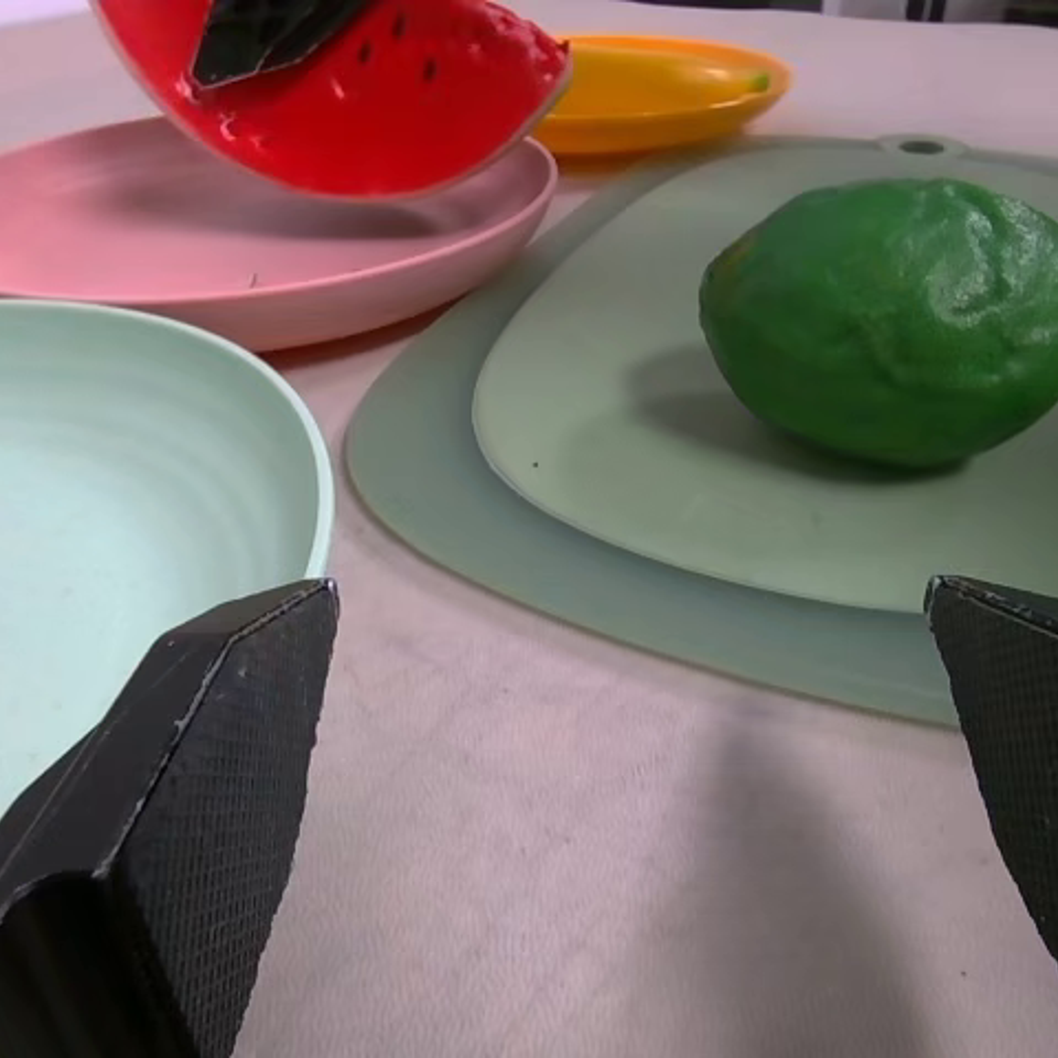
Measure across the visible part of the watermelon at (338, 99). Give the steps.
Physical size: about 12.1 cm
Endpoints: (153, 99), (556, 99)
Size in the image = 556 - 153 = 403 px
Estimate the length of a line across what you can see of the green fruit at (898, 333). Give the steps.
Physical size: about 5.2 cm
Endpoints: (898, 179), (898, 463)
Size in the image = 463 - 179 = 284 px
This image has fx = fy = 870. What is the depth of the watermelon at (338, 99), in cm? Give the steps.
Depth = focal length * physical size / size in the image = 870 * 12.1 / 403 = 26.1 cm
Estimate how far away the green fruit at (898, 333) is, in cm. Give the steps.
Depth = focal length * physical size / size in the image = 870 * 5.2 / 284 = 15.9 cm
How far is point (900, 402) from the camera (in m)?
0.153
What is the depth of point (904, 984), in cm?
10.1
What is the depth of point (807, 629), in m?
0.143
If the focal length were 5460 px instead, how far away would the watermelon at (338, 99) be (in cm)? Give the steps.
Depth = focal length * physical size / size in the image = 5460 * 12.1 / 403 = 163.9 cm
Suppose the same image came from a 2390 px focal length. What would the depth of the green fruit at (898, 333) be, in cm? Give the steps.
Depth = focal length * physical size / size in the image = 2390 * 5.2 / 284 = 43.8 cm
